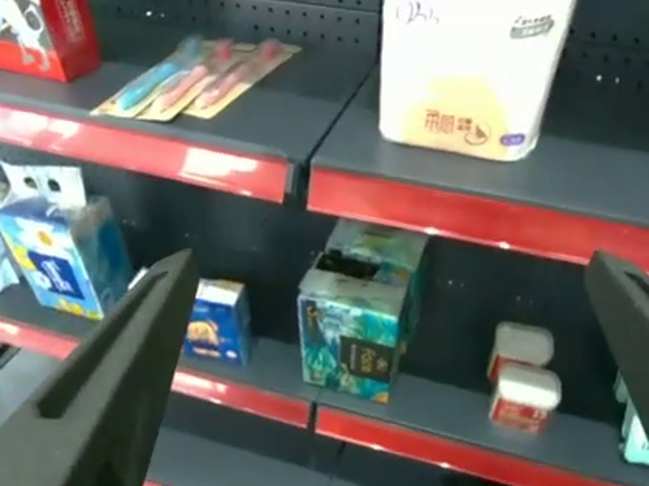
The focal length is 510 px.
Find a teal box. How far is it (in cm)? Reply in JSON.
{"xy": [62, 239], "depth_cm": 70.0}
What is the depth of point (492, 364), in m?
0.765
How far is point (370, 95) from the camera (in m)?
0.586
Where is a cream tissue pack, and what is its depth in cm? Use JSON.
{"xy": [469, 52], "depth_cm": 44.0}
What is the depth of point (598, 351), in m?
0.831
